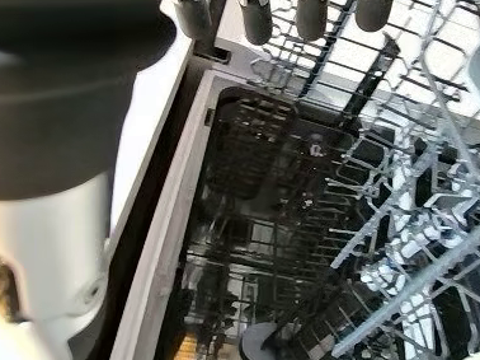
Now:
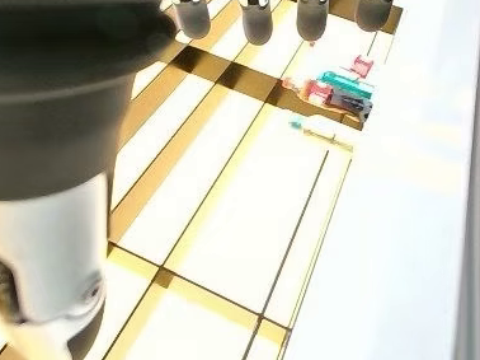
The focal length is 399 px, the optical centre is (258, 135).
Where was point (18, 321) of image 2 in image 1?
on the gripper
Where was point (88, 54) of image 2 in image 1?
on the gripper
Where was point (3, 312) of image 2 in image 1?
on the gripper
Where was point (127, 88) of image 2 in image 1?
on the gripper
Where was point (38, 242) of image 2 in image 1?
on the gripper
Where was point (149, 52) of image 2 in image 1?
on the gripper
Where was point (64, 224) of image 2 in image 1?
on the gripper
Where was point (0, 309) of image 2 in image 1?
on the gripper
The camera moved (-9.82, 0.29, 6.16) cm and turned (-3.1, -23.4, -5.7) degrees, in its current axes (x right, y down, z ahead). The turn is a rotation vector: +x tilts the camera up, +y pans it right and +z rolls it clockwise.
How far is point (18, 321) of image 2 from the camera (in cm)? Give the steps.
Same point in image 1: it moves with the camera, so can't triangulate
Depth by eye: about 7.4 cm
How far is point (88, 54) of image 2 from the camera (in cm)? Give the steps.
Same point in image 1: it moves with the camera, so can't triangulate
Depth by eye: about 5.6 cm
